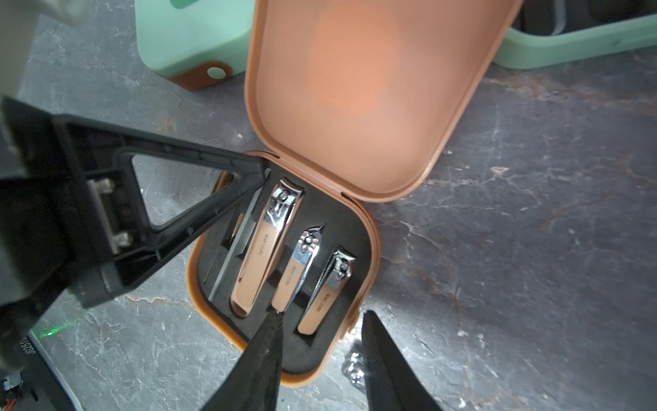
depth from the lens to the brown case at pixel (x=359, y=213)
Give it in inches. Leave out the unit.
4.7
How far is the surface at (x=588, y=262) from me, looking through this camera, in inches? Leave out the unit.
4.1
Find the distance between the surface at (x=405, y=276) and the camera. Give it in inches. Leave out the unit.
5.0
